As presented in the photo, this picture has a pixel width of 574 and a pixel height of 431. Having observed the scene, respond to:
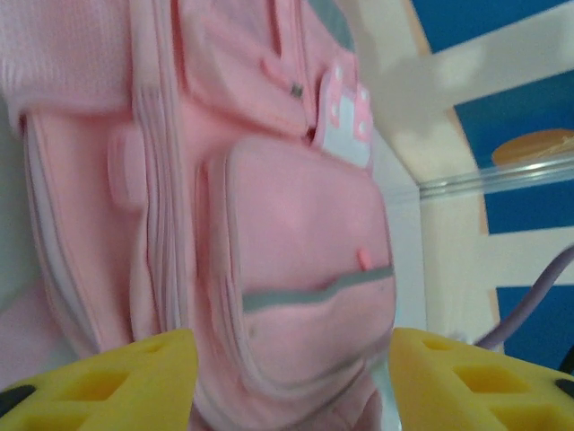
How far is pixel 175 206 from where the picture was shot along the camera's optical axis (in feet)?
0.500

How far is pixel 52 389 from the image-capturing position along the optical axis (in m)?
0.063

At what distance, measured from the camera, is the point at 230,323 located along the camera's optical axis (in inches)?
6.43

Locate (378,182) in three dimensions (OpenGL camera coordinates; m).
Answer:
(0.152, 0.054, -0.594)

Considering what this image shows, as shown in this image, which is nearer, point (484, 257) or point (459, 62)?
point (459, 62)

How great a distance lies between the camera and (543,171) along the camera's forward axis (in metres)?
0.710

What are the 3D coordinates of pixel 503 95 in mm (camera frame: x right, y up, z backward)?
(339, 187, -548)

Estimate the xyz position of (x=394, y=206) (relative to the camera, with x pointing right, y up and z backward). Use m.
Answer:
(0.194, 0.016, -0.643)

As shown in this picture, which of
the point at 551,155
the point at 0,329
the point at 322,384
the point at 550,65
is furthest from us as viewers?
the point at 551,155

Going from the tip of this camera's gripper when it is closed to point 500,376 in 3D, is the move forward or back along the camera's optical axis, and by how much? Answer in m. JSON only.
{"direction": "back", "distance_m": 0.024}

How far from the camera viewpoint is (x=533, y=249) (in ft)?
2.271

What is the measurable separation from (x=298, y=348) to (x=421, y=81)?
0.477m

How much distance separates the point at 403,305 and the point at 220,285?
1.667 ft

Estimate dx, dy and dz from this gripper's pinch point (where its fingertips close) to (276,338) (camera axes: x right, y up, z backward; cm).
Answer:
(-0.7, -3.0, -9.3)

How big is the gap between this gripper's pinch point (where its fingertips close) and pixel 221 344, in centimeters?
8.2

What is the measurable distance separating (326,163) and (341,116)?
0.068 m

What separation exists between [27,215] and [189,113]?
93 millimetres

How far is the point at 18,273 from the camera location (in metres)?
0.165

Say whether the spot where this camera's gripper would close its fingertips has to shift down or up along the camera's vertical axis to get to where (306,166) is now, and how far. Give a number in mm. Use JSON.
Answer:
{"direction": "up", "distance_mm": 68}

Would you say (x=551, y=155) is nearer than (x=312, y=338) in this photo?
No

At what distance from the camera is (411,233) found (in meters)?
0.707

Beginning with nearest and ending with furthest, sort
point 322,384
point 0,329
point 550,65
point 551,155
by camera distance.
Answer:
point 0,329
point 322,384
point 550,65
point 551,155

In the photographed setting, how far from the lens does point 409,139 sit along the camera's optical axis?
67.2cm

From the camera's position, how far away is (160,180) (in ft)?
0.501

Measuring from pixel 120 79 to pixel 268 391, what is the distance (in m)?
0.166

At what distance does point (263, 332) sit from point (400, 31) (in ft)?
1.443
